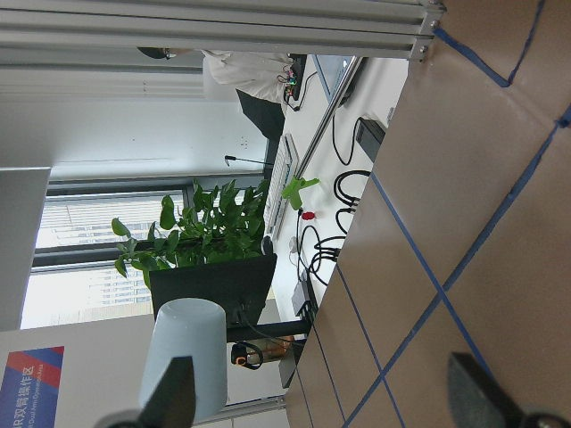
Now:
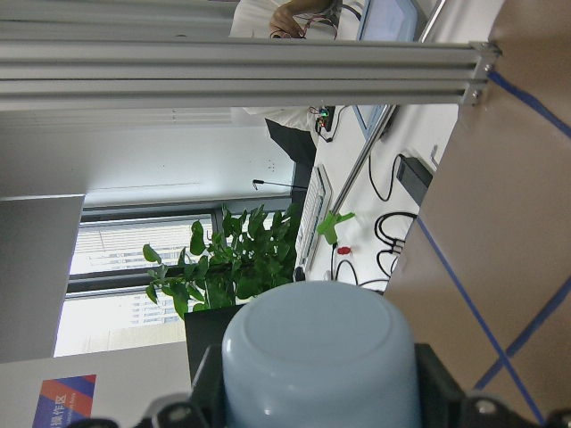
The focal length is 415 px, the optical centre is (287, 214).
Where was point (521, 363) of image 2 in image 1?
[455, 294]
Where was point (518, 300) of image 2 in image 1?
[454, 238]
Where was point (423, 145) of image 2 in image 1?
[381, 109]
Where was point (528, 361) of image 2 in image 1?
[461, 293]
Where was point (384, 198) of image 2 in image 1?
[346, 162]
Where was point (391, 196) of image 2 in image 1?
[351, 159]
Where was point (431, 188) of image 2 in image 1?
[383, 144]
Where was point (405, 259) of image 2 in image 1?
[360, 214]
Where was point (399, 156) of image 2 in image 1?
[359, 119]
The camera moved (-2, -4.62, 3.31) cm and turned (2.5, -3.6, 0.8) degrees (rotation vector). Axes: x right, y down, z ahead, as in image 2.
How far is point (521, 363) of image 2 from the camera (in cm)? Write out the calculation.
Match in image 1: (455, 294)
Lens distortion: small
Without the rotation = (455, 294) rotated by (-2.5, 3.6, -0.8) degrees = (489, 313)
Parallax in y = 313 - 363 = -50 px
Pixels from centre = 313 - 214 = 99 px
Depth = (focal length × move down - pixels from centre × move ahead) / parallax = (415 × (-4.62) - 99 × 3.31) / (-50) = (-1917.3 - 327.69) / (-50) = -2244.99 / (-50) = 44.9 cm
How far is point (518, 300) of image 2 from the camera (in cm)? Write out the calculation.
Match in image 1: (454, 238)
Lens distortion: small
Without the rotation = (454, 238) rotated by (-2.5, 3.6, -0.8) degrees = (486, 255)
Parallax in y = 255 - 300 = -45 px
Pixels from centre = 255 - 214 = 41 px
Depth = (focal length × move down - pixels from centre × move ahead) / parallax = (415 × (-4.62) - 41 × 3.31) / (-45) = (-1917.3 - 135.71) / (-45) = -2053.01 / (-45) = 45.6 cm
